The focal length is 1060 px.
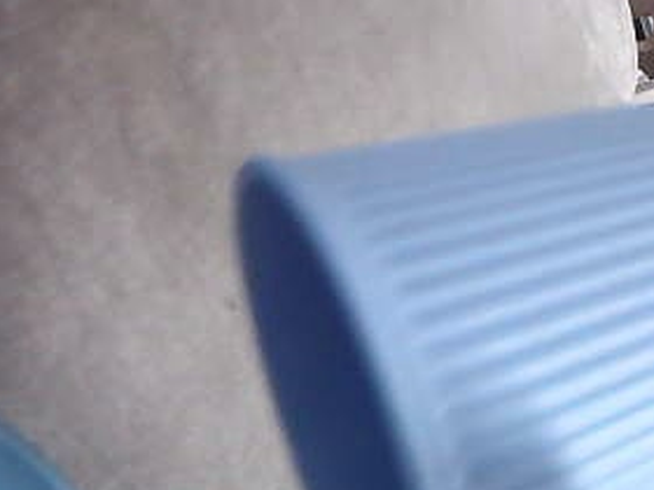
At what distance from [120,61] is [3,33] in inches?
1.61

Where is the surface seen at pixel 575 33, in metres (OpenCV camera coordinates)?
(0.164, -0.139, 0.704)

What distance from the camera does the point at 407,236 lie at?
119mm

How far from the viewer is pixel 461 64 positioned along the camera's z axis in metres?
0.528

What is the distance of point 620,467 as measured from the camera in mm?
119

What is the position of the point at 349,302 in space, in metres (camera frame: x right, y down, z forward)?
(0.002, 0.006, 0.114)

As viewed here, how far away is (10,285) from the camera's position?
26.3 cm

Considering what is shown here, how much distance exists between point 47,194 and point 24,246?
0.017 metres

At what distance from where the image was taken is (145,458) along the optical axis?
0.288 meters

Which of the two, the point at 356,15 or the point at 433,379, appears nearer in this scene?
the point at 433,379

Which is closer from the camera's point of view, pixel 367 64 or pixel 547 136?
pixel 547 136

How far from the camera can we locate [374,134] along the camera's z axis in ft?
1.432

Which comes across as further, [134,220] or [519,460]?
[134,220]

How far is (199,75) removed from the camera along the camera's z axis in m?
0.345

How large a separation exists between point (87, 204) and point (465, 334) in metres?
0.194

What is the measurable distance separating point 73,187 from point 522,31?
0.385 meters

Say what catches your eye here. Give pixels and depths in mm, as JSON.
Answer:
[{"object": "cup", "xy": [617, 353], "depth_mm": 120}]

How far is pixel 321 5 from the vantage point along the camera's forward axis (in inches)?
16.52
